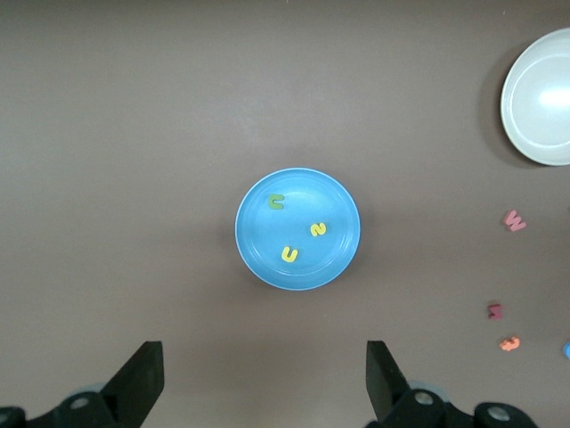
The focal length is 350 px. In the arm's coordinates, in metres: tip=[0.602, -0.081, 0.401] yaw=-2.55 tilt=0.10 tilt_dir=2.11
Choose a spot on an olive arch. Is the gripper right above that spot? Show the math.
Olive arch: at (277, 202)
Where the gripper would land: (282, 209)
Gap right in the picture: about -0.007 m
Gap up in the picture: about 0.012 m
Picture right, in the arm's axes = (cos(yaw), sin(yaw)) = (cos(-2.55), sin(-2.55)) = (-0.830, -0.558)
Picture up, in the arm's axes = (-sin(yaw), cos(yaw)) = (0.558, -0.830)
Move = gap right * picture right + gap up * picture up = -0.007 * (-0.830, -0.558) + 0.012 * (0.558, -0.830) = (0.013, -0.006) m
New position = tip + move = (0.602, -0.081) + (0.013, -0.006) = (0.615, -0.087) m
Length of the move = sqrt(0.013^2 + (-0.006)^2) = 0.014 m
Lined up (within 0.02 m)? 0.014 < 0.02, so yes
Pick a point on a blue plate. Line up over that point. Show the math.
Blue plate: at (303, 192)
Where the gripper would land: (282, 209)
Gap right in the picture: about 0.033 m
Gap up in the picture: about 0.028 m
Picture right, in the arm's axes = (cos(yaw), sin(yaw)) = (cos(-2.55), sin(-2.55)) = (-0.830, -0.558)
Picture up, in the arm's axes = (-sin(yaw), cos(yaw)) = (0.558, -0.830)
Move = gap right * picture right + gap up * picture up = 0.033 * (-0.830, -0.558) + 0.028 * (0.558, -0.830) = (-0.012, -0.042) m
New position = tip + move = (0.602, -0.081) + (-0.012, -0.042) = (0.590, -0.123) m
Length of the move = sqrt((-0.012)^2 + (-0.042)^2) = 0.044 m
Lined up already (within 0.02 m)? 0.044 >= 0.02, so no
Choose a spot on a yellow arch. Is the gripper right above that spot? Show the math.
Yellow arch: at (289, 255)
Where the gripper would land: (282, 209)
Gap right in the picture: about 0.009 m
Gap up in the picture: about -0.075 m
Picture right, in the arm's axes = (cos(yaw), sin(yaw)) = (cos(-2.55), sin(-2.55)) = (-0.830, -0.558)
Picture up, in the arm's axes = (-sin(yaw), cos(yaw)) = (0.558, -0.830)
Move = gap right * picture right + gap up * picture up = 0.009 * (-0.830, -0.558) + (-0.075) * (0.558, -0.830) = (-0.049, 0.057) m
New position = tip + move = (0.602, -0.081) + (-0.049, 0.057) = (0.553, -0.024) m
Length of the move = sqrt((-0.049)^2 + 0.057^2) = 0.075 m
Lined up (within 0.02 m)? 0.075 >= 0.02, so no
